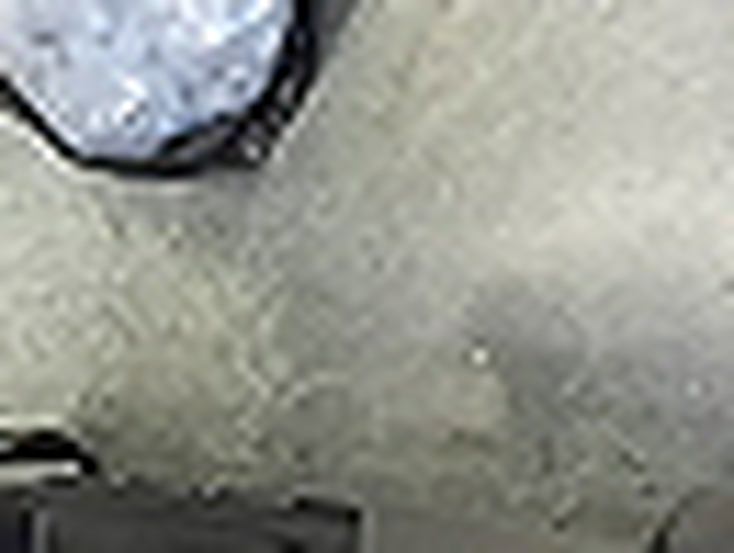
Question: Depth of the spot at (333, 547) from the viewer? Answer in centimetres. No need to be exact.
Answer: approx. 52 centimetres

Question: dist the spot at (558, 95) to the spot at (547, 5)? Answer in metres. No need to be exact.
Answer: approx. 0.06 metres

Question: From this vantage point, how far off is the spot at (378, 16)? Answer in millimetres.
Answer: approx. 736 millimetres

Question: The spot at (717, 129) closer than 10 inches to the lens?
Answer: no

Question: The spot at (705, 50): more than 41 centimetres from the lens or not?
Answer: yes

